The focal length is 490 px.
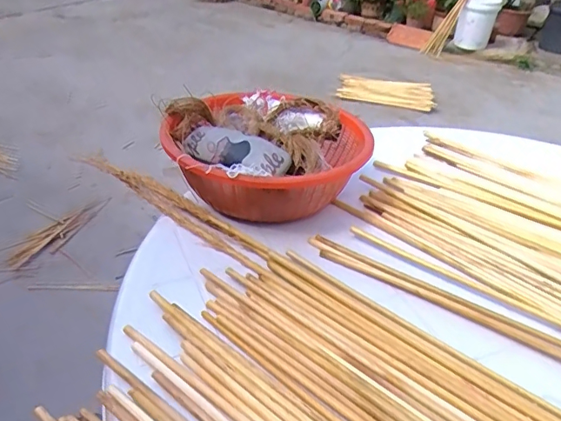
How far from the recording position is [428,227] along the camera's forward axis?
62.4 centimetres

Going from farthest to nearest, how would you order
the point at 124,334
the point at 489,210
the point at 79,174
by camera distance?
the point at 79,174 → the point at 489,210 → the point at 124,334

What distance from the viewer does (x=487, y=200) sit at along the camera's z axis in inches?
27.02

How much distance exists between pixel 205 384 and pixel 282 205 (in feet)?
0.76

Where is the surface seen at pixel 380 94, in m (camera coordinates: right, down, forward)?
(0.495, -0.575, 2.444)

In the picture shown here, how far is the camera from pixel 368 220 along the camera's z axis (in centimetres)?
62.4

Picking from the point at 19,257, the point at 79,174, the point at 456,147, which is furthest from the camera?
the point at 79,174

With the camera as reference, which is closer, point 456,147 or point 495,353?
point 495,353

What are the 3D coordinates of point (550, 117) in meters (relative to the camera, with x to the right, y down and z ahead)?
(1.234, -0.424, 2.259)

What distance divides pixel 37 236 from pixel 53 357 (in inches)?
19.03

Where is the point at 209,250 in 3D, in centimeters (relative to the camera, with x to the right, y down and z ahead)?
(-8.2, 4.6, 56.4)

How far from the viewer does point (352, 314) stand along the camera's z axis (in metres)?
0.49

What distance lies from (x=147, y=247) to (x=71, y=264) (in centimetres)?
114.3

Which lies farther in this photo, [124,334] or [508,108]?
[508,108]

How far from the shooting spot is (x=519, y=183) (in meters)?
0.72

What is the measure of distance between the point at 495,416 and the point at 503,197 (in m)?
0.37

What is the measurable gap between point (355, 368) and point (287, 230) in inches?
8.53

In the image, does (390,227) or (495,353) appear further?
(390,227)

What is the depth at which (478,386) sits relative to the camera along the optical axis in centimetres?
43.0

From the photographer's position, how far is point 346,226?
611mm

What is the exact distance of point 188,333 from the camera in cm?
45.2

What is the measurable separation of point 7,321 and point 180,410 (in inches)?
44.44

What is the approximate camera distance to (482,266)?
56.6cm
